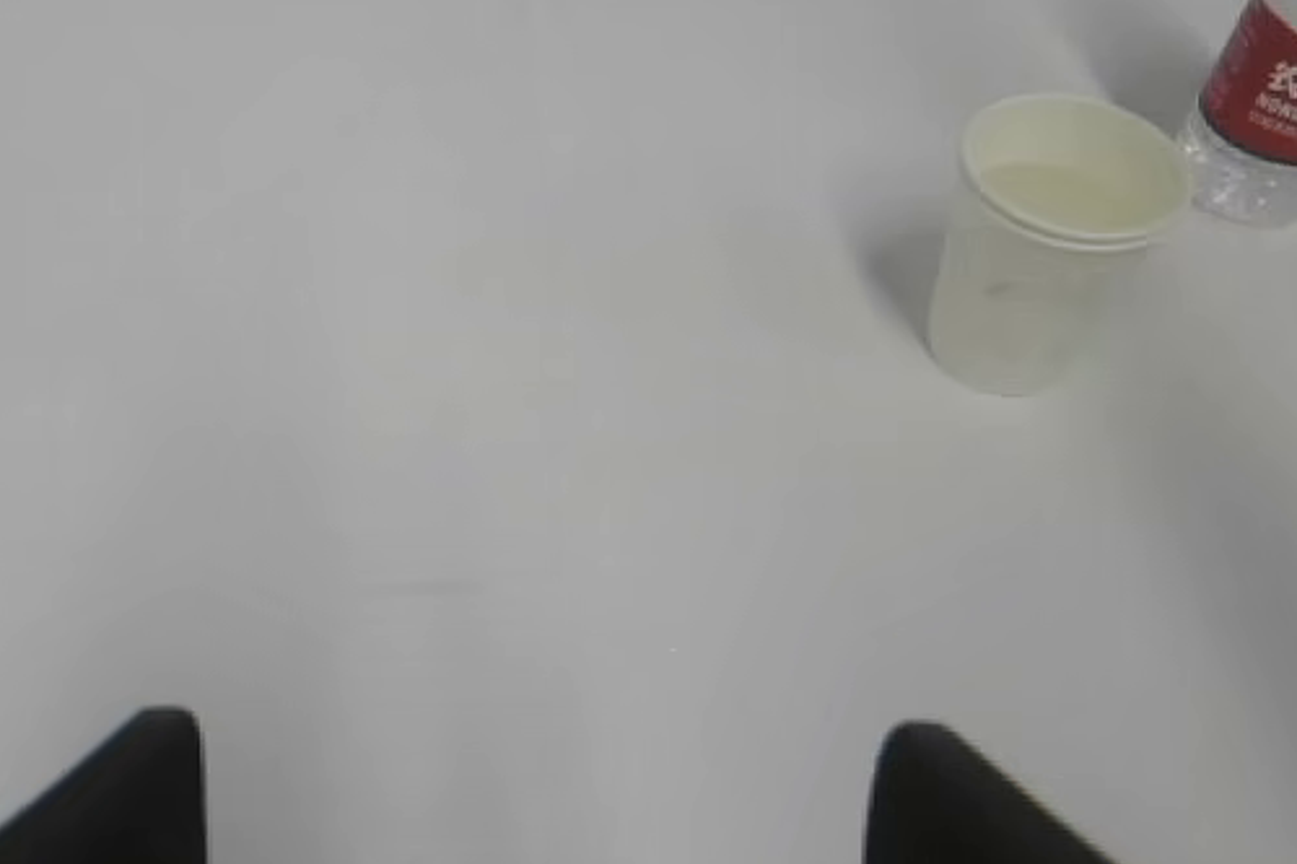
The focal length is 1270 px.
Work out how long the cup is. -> 10.1 cm
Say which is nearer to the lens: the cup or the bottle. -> the cup
